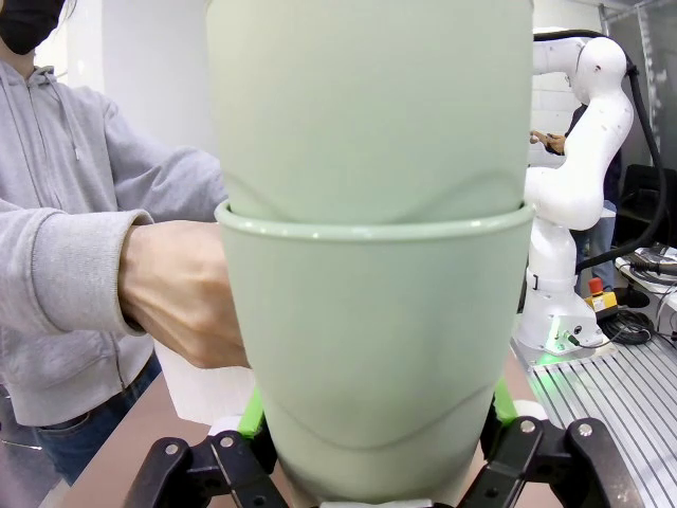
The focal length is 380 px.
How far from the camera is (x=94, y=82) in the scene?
5.015 ft

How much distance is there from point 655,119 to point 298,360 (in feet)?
12.23

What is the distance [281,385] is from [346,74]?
2.60 inches

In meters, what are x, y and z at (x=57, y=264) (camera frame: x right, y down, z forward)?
(-0.195, 0.002, 0.215)

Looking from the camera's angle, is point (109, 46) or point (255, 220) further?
point (109, 46)

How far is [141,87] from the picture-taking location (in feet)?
6.16

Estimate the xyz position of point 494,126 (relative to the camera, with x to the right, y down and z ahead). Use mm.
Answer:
(28, -24, 62)

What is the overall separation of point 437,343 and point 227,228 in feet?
0.15

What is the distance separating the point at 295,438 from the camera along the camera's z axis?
91mm

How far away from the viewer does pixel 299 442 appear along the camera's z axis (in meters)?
0.09

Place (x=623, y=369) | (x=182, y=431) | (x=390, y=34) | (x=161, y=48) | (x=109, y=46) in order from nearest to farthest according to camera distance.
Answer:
(x=390, y=34)
(x=182, y=431)
(x=623, y=369)
(x=109, y=46)
(x=161, y=48)

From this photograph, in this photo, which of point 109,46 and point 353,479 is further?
point 109,46

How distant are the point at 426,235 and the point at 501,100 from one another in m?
0.03

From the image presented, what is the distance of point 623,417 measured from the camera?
1.724 feet

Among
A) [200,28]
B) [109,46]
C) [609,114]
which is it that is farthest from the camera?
[200,28]

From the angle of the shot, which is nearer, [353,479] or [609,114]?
[353,479]

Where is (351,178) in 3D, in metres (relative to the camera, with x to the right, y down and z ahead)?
(0.002, -0.014, 0.063)

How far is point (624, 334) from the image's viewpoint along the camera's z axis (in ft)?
2.46

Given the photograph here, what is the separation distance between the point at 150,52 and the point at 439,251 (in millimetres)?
2561

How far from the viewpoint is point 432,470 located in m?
0.09

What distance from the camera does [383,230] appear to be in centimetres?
6.4

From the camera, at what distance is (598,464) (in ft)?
0.23

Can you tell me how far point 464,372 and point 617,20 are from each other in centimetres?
424.4
